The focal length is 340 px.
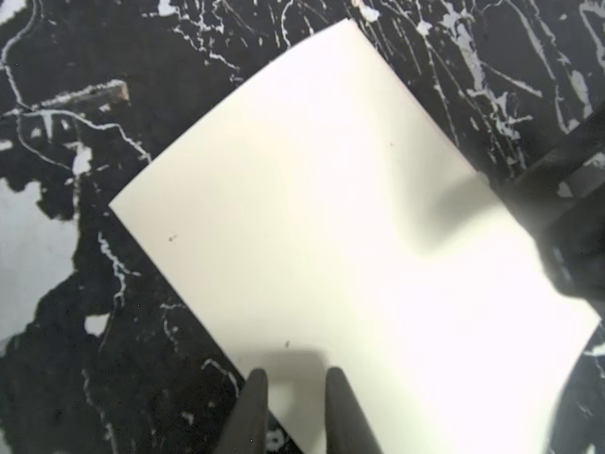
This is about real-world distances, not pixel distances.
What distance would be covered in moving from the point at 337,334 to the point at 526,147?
101 mm

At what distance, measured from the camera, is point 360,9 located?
12.5 cm

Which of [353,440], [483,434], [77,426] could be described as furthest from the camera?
[483,434]

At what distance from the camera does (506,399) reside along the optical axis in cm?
11.7

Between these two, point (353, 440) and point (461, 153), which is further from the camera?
point (461, 153)

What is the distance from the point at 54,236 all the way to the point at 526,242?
152 millimetres

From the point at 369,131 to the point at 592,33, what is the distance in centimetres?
12.2

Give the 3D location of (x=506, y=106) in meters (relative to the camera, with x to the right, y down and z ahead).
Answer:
(0.082, -0.046, 0.134)

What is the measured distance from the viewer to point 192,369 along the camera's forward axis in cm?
10.0

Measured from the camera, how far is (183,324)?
10.0 cm

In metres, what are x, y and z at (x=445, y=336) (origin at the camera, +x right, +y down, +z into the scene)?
(0.046, 0.032, 0.114)

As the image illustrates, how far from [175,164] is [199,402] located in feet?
0.212

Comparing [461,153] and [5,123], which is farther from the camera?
[461,153]

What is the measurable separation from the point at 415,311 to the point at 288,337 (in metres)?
0.042

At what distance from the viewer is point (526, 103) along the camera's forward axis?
0.446 ft

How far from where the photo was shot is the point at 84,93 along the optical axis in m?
0.102

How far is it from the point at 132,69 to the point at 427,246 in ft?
0.364

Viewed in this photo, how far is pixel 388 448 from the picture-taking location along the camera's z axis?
10.7 centimetres

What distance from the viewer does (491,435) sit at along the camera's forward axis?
11.4 cm

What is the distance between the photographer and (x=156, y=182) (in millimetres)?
103

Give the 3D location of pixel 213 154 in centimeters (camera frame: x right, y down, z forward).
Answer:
(-2.8, -2.2, 10.7)

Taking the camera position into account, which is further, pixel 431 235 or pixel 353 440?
pixel 431 235

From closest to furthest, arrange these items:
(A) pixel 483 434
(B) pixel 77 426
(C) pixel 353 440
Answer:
(C) pixel 353 440, (B) pixel 77 426, (A) pixel 483 434
